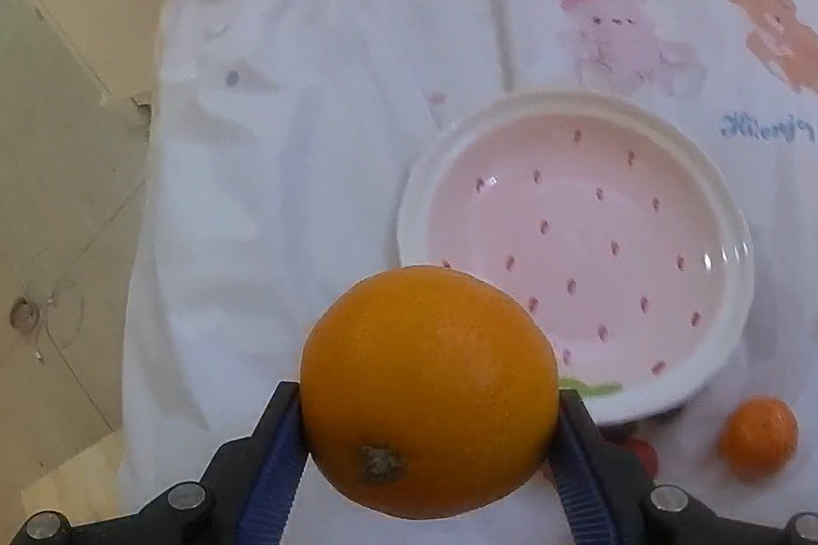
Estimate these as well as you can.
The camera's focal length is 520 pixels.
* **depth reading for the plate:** 300mm
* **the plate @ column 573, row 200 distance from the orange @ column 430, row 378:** 230mm
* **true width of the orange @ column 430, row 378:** 54mm
